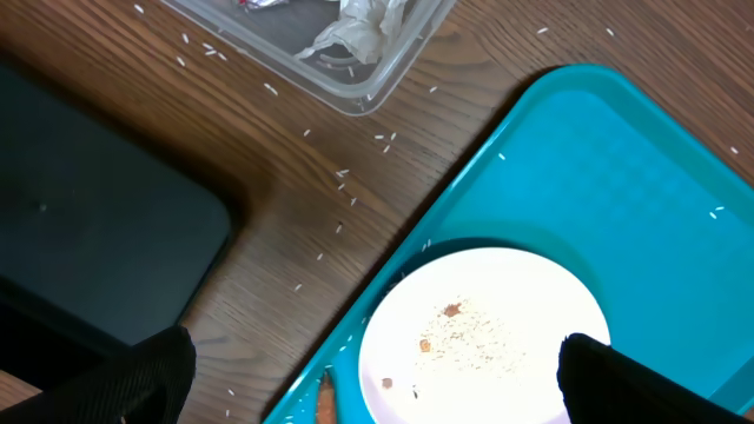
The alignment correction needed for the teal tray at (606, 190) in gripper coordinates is 17 centimeters right and 4 centimeters down.
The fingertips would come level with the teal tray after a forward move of 19 centimeters.
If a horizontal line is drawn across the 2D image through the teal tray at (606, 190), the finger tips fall below it.
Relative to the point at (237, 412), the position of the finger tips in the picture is higher.
